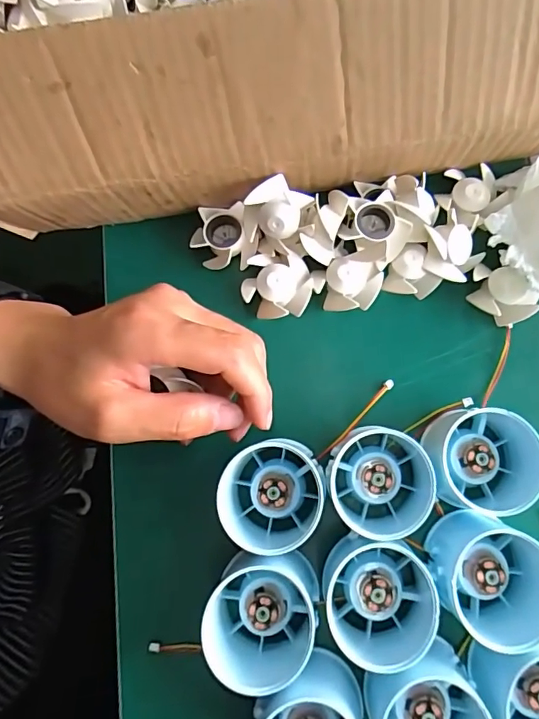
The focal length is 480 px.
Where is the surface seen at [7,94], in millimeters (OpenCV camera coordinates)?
(-128, -131, 239)

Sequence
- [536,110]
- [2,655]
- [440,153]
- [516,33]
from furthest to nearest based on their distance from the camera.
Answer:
1. [2,655]
2. [440,153]
3. [536,110]
4. [516,33]

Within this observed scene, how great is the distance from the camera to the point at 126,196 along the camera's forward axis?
0.280m

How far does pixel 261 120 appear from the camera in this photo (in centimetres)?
24.8

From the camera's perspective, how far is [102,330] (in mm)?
234

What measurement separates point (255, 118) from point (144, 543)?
9.90 inches

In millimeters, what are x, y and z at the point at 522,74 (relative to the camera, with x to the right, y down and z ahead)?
(133, -149, 226)

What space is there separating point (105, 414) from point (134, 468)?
0.081 m

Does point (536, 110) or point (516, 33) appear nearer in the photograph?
point (516, 33)

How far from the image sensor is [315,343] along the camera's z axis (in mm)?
310

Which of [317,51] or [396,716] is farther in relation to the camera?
[396,716]

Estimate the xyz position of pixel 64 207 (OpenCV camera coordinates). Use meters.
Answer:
(-0.120, -0.091, 0.290)

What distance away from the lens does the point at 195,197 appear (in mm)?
294

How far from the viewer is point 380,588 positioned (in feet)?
0.807

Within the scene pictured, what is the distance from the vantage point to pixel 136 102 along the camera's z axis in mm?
239

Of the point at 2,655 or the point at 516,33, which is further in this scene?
the point at 2,655

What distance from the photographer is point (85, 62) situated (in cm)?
22.5

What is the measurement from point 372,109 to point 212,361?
155 mm

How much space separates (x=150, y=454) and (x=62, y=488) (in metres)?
0.205

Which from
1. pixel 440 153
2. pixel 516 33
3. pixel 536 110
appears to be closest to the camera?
pixel 516 33

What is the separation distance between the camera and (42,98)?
0.786ft

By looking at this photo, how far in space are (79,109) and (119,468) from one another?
0.200m

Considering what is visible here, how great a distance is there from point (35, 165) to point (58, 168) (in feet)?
0.039
